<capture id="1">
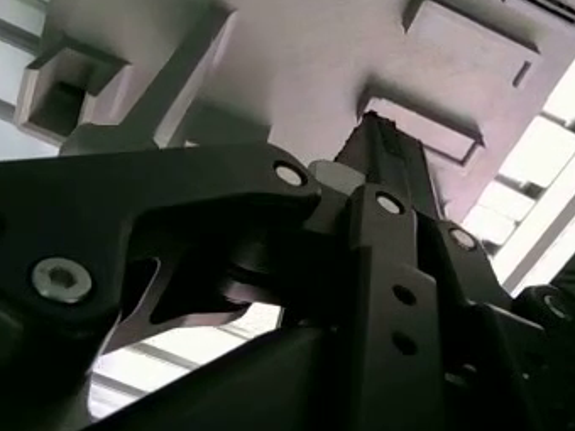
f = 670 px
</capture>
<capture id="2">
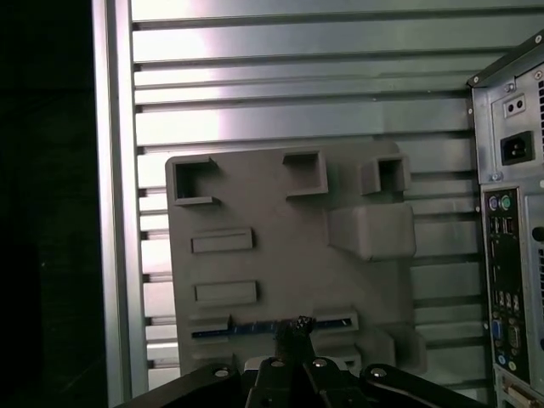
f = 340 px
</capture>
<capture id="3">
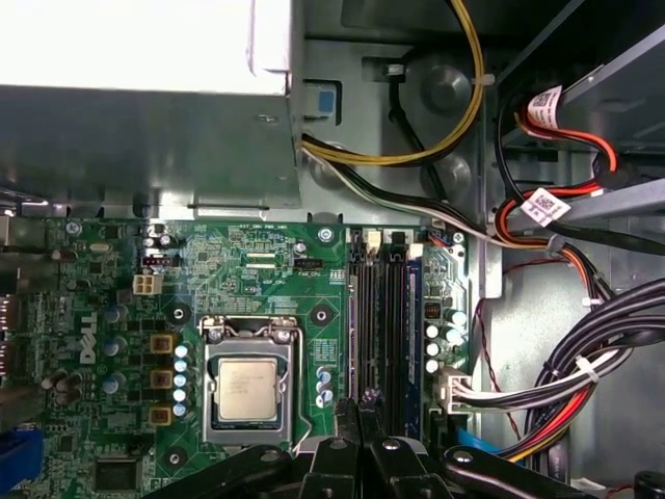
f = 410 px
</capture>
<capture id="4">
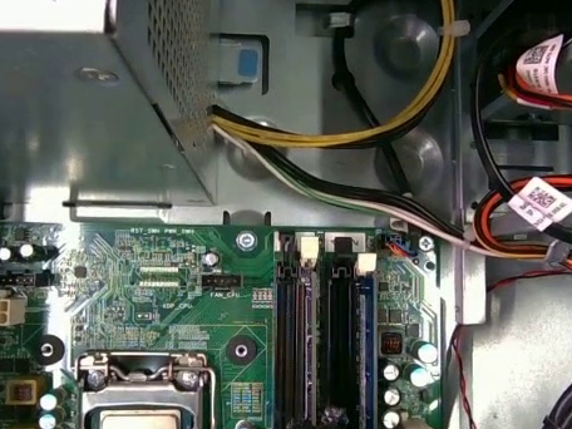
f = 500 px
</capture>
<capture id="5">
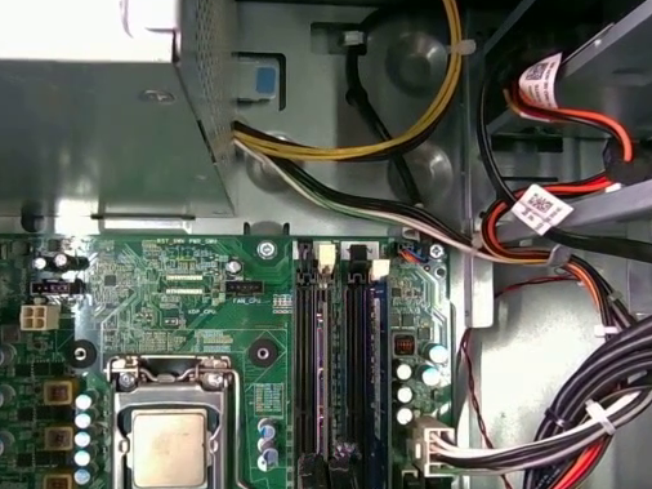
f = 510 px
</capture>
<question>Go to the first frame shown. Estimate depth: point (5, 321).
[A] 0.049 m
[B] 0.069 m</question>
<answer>B</answer>
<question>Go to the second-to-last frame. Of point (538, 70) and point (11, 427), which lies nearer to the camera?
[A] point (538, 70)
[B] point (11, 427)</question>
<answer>A</answer>
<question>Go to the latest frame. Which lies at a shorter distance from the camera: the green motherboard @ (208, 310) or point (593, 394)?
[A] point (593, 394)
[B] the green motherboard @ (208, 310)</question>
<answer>A</answer>
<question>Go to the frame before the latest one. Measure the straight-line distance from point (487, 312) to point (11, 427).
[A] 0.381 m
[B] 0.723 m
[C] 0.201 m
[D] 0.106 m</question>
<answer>C</answer>
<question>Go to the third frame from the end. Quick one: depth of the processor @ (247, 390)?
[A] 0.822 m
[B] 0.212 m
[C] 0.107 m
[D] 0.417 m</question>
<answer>B</answer>
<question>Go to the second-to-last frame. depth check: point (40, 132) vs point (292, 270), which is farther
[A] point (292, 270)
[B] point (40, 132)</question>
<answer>A</answer>
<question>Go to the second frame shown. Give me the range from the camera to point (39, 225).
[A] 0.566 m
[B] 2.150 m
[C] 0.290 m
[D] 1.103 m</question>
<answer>D</answer>
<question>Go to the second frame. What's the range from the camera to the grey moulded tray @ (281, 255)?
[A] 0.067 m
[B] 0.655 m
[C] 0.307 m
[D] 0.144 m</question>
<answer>C</answer>
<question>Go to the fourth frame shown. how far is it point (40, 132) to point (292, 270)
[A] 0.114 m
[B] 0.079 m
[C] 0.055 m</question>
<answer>A</answer>
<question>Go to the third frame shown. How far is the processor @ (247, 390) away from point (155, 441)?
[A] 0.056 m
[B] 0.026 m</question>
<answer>A</answer>
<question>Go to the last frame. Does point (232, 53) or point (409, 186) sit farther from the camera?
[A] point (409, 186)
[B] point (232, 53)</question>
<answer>A</answer>
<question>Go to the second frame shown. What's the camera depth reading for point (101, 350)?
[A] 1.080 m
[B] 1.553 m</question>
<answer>A</answer>
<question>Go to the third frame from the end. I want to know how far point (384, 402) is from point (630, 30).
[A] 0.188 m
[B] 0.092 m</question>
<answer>A</answer>
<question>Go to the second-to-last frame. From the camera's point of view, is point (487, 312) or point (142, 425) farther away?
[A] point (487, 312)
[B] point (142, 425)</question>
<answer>A</answer>
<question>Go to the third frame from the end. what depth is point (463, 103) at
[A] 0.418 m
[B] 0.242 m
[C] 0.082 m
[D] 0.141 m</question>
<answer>B</answer>
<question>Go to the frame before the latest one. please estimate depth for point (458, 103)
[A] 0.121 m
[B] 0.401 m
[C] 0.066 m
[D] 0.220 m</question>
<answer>D</answer>
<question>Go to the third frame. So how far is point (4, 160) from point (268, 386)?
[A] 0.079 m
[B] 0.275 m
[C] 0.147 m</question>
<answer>C</answer>
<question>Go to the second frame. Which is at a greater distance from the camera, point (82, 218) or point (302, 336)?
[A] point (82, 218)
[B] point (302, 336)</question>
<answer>A</answer>
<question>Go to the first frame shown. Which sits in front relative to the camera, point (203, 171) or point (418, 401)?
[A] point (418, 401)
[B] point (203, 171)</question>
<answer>A</answer>
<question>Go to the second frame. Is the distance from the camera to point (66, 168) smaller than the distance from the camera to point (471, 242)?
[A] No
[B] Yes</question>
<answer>A</answer>
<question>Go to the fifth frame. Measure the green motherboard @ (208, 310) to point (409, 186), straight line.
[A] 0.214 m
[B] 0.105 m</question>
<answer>B</answer>
